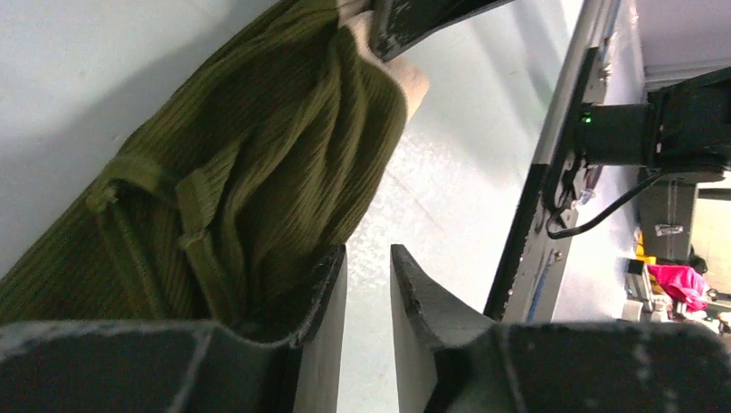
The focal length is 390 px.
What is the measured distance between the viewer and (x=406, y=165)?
0.717 feet

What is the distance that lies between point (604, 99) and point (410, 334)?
54.1 centimetres

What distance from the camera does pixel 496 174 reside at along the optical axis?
0.301 metres

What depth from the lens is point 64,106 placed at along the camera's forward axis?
10.7 centimetres

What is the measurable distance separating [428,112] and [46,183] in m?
0.181

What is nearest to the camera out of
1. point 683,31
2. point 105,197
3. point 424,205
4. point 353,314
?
point 105,197

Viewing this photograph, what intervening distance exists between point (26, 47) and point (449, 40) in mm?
203

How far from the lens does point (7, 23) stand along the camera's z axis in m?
0.097

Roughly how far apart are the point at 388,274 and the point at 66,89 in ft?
0.531

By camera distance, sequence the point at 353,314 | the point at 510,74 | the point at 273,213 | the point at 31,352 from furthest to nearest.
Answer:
the point at 510,74, the point at 353,314, the point at 273,213, the point at 31,352

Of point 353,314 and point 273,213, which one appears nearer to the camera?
point 273,213

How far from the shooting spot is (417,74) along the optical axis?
0.655 feet

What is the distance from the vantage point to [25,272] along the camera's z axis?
103mm

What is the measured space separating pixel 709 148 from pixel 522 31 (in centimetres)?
18.1

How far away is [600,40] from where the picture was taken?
1.486ft

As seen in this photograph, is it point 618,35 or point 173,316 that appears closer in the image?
point 173,316

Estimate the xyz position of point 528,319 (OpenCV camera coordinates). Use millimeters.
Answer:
(158, 109, 374)

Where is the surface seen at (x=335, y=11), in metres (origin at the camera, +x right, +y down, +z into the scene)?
(-0.012, -0.075, 0.149)

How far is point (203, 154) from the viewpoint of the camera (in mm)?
124

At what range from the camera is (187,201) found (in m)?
0.110

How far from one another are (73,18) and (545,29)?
0.354 m

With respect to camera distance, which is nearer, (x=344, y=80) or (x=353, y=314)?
(x=344, y=80)

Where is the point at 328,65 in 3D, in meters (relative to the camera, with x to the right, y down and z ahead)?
(-0.013, -0.052, 0.143)
